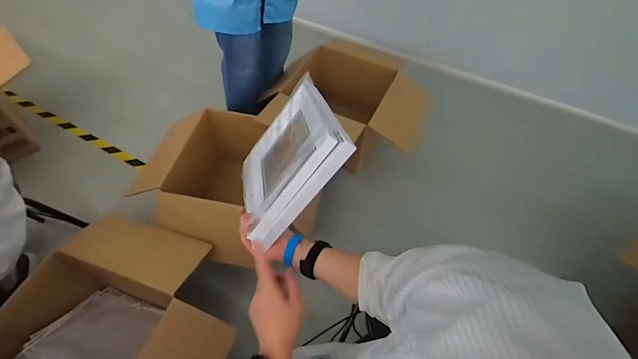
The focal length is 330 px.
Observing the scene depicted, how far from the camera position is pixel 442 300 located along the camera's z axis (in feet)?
0.844

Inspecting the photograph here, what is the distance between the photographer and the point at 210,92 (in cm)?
266.2

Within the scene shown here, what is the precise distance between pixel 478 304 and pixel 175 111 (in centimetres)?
283.0

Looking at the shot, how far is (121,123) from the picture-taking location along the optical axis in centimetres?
252.8

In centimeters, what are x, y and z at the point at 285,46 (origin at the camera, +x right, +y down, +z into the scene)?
(-13.3, -51.8, 128.4)

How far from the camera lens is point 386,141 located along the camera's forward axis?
4.144ft

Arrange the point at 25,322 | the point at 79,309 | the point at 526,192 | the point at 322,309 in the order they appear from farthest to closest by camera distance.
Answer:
the point at 322,309 → the point at 79,309 → the point at 25,322 → the point at 526,192

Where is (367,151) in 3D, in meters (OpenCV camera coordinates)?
(0.199, -0.112, 1.338)

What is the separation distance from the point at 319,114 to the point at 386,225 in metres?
0.930

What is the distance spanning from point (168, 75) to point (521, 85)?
2.455m

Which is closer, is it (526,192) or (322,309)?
(526,192)

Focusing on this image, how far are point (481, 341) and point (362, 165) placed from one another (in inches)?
46.88

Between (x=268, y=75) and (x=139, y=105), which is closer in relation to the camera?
(x=268, y=75)

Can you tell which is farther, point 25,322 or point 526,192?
point 25,322

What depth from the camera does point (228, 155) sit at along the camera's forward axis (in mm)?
1292

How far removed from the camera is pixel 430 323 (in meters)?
0.253

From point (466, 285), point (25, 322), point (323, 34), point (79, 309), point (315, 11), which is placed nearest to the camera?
point (466, 285)

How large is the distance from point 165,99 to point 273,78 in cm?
161.6

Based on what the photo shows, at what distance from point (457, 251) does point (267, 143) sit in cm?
55.5

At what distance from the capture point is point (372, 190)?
4.614ft

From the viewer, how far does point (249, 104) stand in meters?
1.305

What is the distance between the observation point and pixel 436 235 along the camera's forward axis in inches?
47.63

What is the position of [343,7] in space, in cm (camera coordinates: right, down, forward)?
(16.2, -113.6, 216.5)
